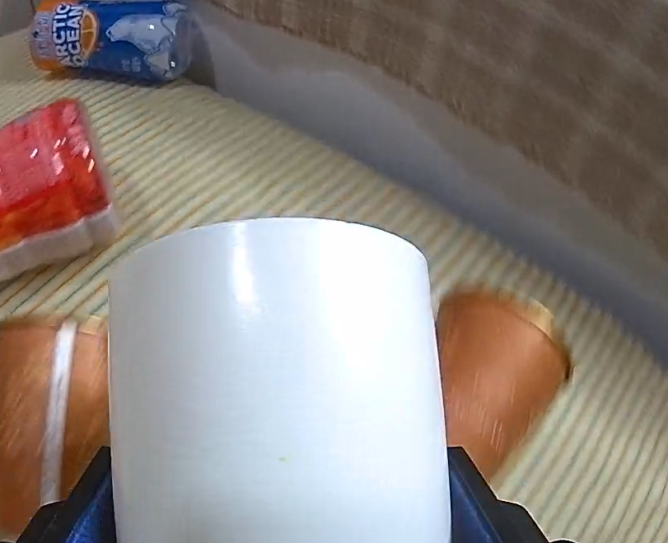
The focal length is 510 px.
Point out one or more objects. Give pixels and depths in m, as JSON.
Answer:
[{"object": "white cup", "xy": [276, 433], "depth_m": 0.076}]

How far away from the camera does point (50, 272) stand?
247 millimetres

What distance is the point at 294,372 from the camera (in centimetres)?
8.0

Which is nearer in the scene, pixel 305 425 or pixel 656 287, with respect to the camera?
pixel 305 425

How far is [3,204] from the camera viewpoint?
19.4 cm

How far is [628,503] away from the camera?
0.703ft

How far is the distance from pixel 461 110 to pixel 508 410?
167 millimetres

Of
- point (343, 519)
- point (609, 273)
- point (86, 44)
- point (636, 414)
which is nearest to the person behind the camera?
point (343, 519)

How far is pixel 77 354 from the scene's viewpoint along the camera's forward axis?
16.1cm

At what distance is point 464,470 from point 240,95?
13.06 inches

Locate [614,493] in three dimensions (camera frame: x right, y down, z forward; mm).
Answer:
(151, 111, 218)

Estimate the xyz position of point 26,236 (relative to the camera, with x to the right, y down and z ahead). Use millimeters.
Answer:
(-142, -19, 205)

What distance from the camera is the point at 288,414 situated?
0.08m

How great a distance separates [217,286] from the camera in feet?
0.27

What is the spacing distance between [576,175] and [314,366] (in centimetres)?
22.7

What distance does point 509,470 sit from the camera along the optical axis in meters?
0.22

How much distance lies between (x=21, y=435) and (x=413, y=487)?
0.14 metres
